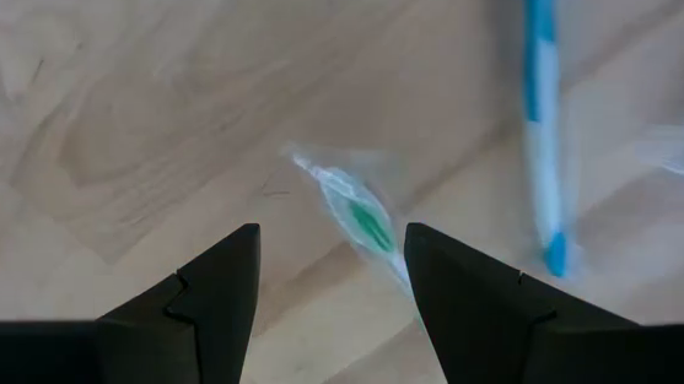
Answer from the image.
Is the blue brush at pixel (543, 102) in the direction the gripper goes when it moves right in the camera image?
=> yes
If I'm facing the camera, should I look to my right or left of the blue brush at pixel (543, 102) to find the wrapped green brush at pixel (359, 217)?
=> right
